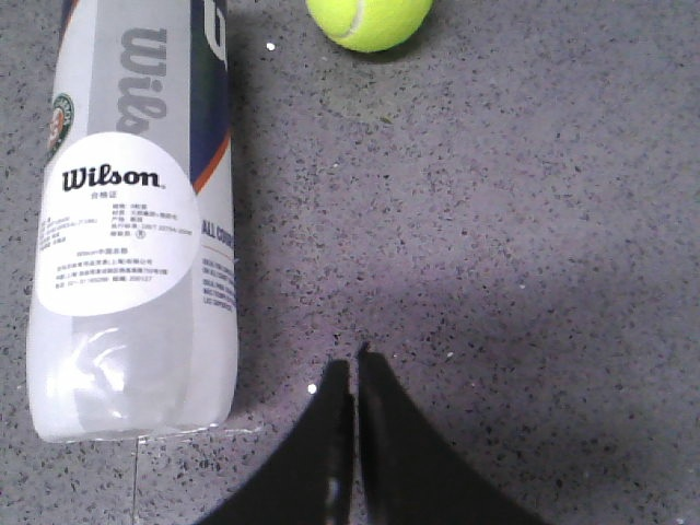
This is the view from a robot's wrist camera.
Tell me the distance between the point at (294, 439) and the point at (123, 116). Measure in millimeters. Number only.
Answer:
164
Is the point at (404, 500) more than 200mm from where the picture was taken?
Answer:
no
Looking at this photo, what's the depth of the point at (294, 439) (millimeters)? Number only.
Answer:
82
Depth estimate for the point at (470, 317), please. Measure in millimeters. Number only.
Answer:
245
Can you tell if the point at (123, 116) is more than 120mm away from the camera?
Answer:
yes
